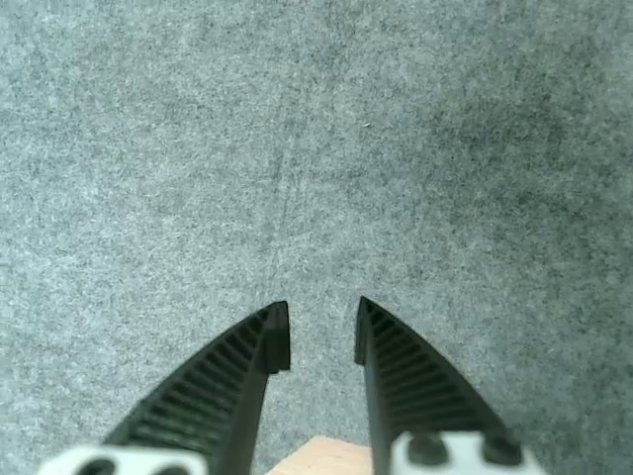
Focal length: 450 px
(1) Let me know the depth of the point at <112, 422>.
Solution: Looks like 22.8 cm.
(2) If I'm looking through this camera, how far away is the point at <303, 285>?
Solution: It's roughly 22.4 cm from the lens.
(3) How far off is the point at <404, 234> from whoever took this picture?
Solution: The camera is 22.6 cm from the point at <404, 234>.
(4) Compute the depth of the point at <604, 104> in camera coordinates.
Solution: About 21.2 cm from the camera.
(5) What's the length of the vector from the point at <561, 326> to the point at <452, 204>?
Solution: approx 8.6 cm
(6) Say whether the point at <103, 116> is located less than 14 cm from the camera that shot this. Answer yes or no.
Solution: no
